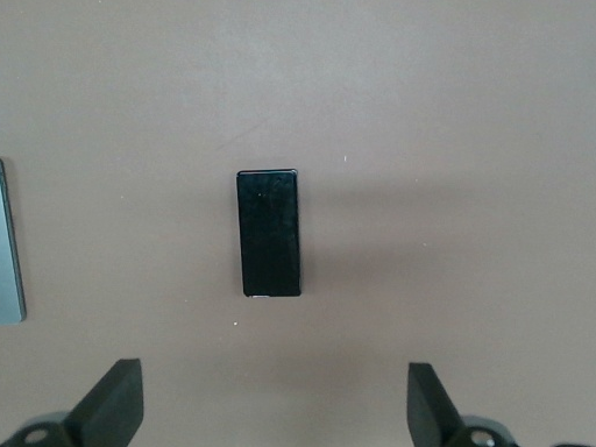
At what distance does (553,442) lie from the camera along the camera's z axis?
60.6 cm

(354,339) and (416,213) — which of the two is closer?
(416,213)

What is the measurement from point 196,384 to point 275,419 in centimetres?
11.5

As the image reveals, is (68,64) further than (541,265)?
No

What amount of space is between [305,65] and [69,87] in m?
0.276

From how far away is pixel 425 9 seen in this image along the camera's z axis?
19.50 inches

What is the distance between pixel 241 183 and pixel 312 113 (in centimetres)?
11.7

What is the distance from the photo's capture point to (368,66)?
510mm

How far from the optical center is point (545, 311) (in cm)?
56.8

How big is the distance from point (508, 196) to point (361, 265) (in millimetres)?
197

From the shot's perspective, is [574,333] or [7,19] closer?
[7,19]

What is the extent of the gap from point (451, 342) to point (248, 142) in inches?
14.19

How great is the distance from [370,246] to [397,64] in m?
0.217

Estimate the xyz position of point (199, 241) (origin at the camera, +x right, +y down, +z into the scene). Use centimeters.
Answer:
(-12.1, 2.2, 56.0)

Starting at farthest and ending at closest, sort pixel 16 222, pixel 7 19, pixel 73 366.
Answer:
pixel 73 366 > pixel 16 222 > pixel 7 19

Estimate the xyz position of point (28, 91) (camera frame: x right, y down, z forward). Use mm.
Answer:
(-315, -154, 525)

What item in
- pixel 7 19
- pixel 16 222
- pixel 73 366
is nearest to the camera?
pixel 7 19

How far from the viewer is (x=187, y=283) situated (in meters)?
0.571

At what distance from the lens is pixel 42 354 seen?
23.44 inches

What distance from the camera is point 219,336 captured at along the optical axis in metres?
0.585

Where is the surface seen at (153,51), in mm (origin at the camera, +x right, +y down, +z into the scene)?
(-166, -197, 512)

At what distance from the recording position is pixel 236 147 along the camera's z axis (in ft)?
1.752

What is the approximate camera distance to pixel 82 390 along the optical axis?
605mm
